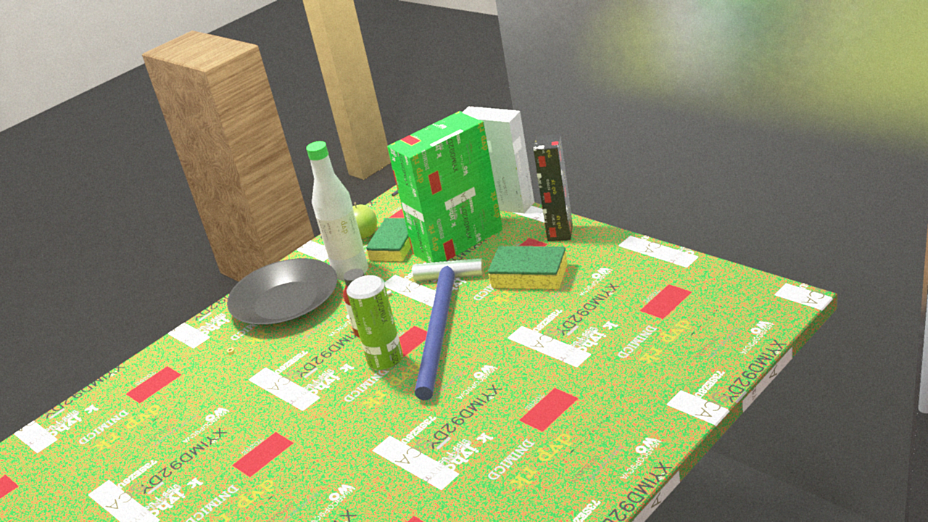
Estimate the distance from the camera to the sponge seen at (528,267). Approximately 5.2 feet.
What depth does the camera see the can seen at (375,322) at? Approximately 4.8 feet.
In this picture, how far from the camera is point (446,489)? Approximately 4.2 feet.
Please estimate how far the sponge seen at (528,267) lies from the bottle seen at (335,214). Approximately 1.0 feet.
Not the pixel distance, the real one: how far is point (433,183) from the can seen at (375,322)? Approximately 0.9 feet.
